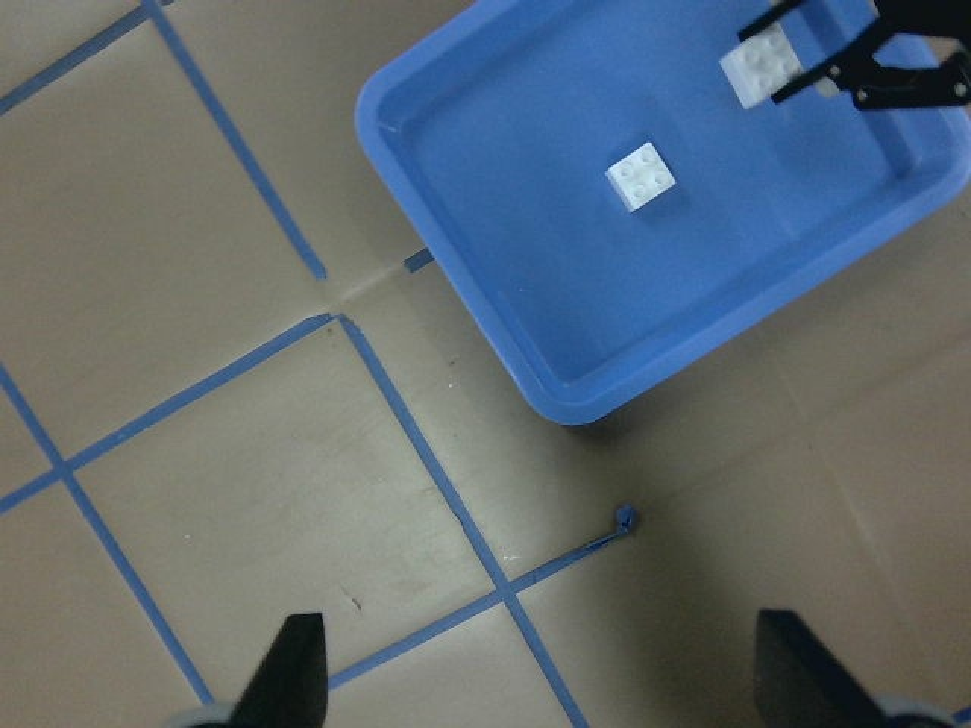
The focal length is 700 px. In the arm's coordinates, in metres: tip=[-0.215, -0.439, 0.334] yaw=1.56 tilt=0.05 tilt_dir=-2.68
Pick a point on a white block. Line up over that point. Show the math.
White block: pixel (639, 178)
Going straight down, the gripper lands at: (521, 414)
Offset right in the image ≈ 0.079 m
Offset up in the image ≈ 0.158 m
Image right, in the arm's axes = (cos(yaw), sin(yaw)) = (cos(1.56), sin(1.56)) = (0.011, 1.000)
Image up, in the arm's axes = (-sin(yaw), cos(yaw)) = (-1.000, 0.011)
Move = offset right * image right + offset up * image up = 0.079 * (0.011, 1.000) + 0.158 * (-1.000, 0.011) = (-0.157, 0.081) m
Target = tip + move = (-0.215, -0.439) + (-0.157, 0.081) = (-0.372, -0.358) m
Length of the move = sqrt((-0.157)^2 + 0.081^2) = 0.177 m
Already lined up (within 0.02 m)? 0.177 >= 0.02, so no
